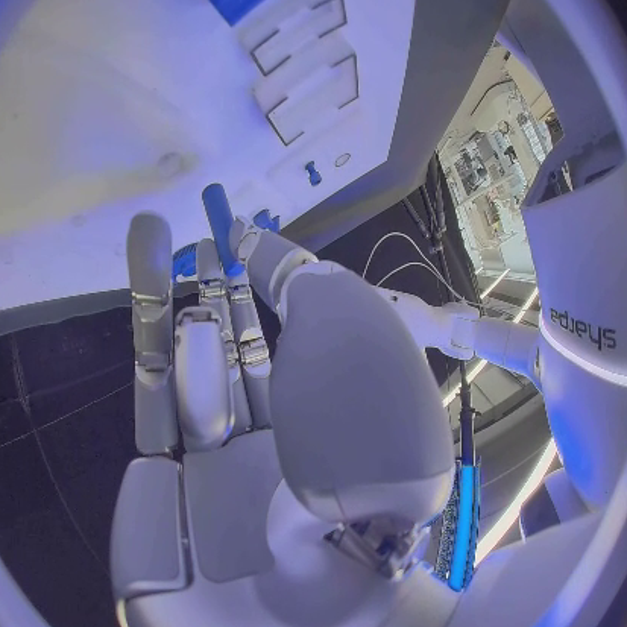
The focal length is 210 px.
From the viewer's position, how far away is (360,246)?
746 mm

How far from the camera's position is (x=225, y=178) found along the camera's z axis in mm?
159

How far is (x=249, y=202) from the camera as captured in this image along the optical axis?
0.217m

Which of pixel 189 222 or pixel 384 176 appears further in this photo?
pixel 384 176

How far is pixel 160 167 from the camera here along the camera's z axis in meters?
0.105

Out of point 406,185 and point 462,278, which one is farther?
point 462,278

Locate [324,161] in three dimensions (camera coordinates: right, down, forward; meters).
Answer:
(0.015, -0.141, 0.213)

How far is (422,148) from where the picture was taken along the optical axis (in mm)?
312

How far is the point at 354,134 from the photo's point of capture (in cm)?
19.1

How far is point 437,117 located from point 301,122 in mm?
260

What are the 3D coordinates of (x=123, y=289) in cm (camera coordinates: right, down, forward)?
(-26.1, -2.5, 20.4)

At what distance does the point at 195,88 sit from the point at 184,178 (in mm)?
69

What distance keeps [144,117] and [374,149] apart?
269 mm

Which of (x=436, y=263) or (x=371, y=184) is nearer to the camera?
(x=371, y=184)

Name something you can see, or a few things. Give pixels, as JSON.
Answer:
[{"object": "peg", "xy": [217, 222]}, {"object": "board", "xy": [114, 111]}]

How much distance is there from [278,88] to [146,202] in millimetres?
126

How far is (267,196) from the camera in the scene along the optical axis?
226 mm

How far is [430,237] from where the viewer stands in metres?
0.692
